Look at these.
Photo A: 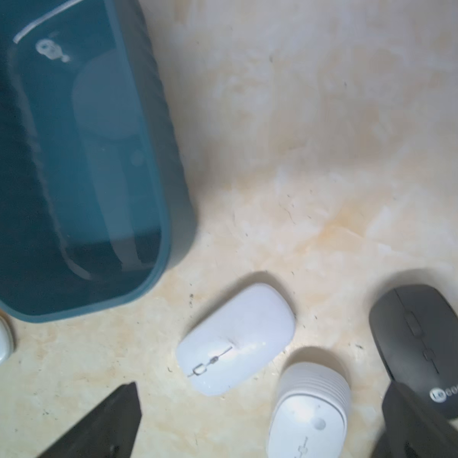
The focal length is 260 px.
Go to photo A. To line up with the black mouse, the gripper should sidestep right.
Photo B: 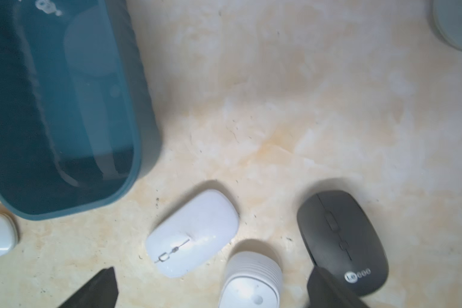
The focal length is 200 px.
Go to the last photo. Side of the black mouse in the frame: right.
